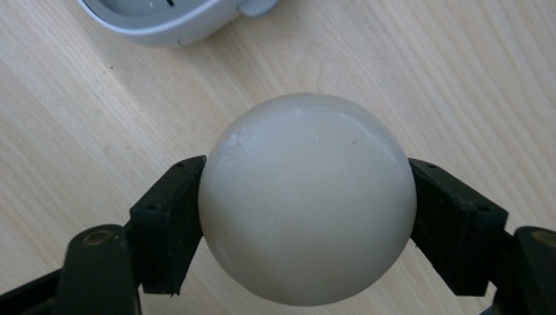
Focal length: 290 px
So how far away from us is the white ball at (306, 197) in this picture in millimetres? about 76 mm
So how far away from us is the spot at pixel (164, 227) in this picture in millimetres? about 65 mm
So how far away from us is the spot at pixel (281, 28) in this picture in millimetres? about 172 mm
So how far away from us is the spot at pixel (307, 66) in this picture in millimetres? about 176 mm
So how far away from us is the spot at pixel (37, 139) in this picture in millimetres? about 169 mm
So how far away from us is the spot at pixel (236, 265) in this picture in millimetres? about 82 mm
